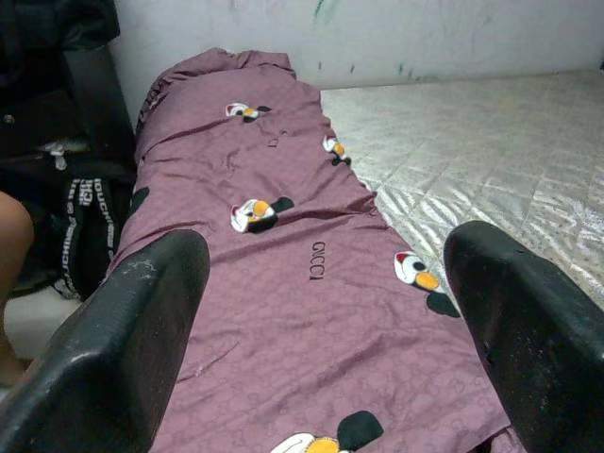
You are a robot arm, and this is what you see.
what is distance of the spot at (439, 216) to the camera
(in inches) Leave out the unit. 29.5
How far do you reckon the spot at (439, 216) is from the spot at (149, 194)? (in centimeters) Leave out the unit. 58.6
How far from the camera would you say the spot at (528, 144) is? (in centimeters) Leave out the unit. 100.1
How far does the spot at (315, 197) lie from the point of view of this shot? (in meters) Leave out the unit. 0.754
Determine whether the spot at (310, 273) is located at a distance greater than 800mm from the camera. No.
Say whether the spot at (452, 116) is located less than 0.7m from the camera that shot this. No.
